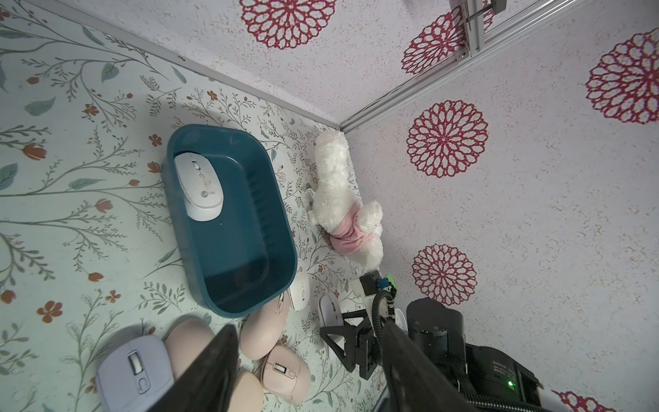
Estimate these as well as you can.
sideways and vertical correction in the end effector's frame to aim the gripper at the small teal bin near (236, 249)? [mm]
122 millimeters to the left; 138 millimeters down
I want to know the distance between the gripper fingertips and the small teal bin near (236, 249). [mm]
298 millimeters
